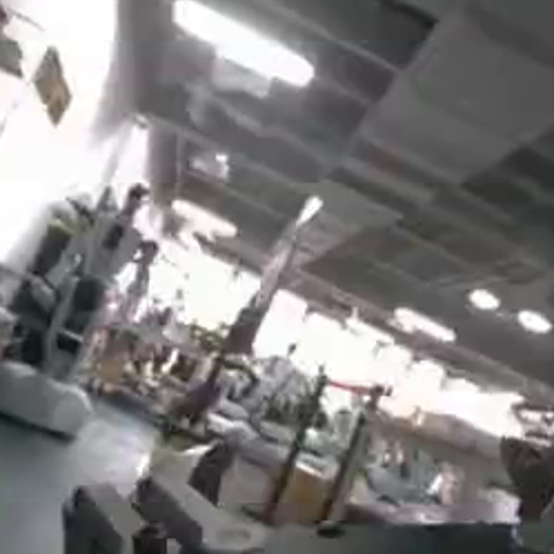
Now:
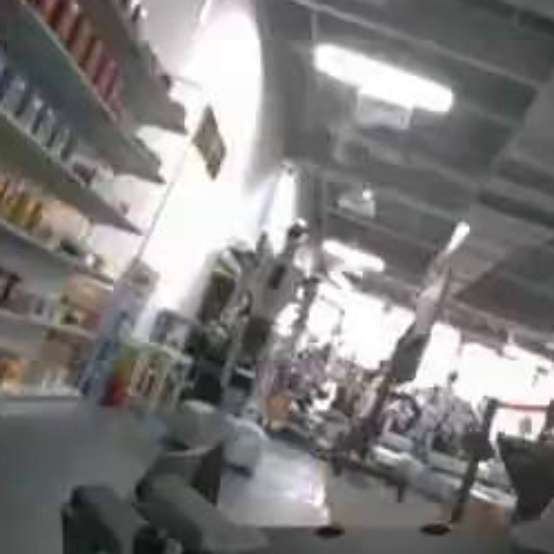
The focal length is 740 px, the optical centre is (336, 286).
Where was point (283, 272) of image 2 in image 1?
[121, 233]
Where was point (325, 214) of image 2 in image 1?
[179, 173]
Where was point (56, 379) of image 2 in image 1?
out of view
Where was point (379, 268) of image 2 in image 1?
[230, 232]
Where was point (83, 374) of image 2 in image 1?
out of view
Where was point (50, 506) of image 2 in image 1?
out of view
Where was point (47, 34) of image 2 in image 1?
out of view
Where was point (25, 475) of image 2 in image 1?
out of view
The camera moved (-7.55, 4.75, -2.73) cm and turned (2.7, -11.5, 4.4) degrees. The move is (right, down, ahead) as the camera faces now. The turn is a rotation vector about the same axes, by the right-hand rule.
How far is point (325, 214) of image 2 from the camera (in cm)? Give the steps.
In image 1: (179, 173)
Lens distortion: small
Corrected for the turn = (179, 173) rotated by (-2.7, 11.5, -4.4) degrees = (324, 217)
Disparity in y = 217 - 214 = 3 px, too small to triangulate
Estimated depth ~ 950.8 cm
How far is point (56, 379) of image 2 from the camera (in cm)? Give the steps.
In image 1: out of view, so can't triangulate
Estimated depth ~ 403.7 cm
